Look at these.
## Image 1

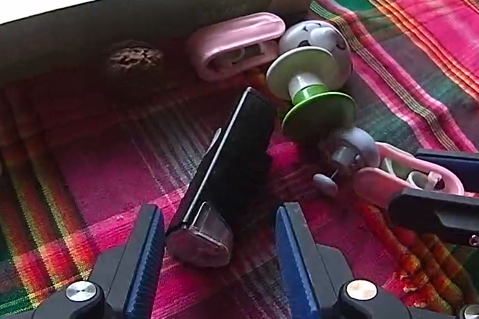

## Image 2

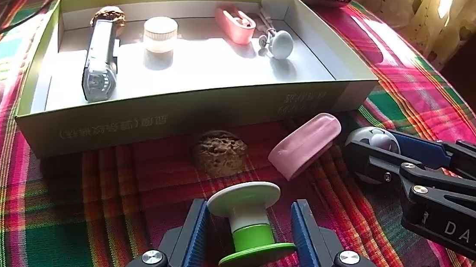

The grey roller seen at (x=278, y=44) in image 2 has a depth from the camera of 21.4 cm.
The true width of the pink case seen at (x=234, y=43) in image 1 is 2.6 cm.
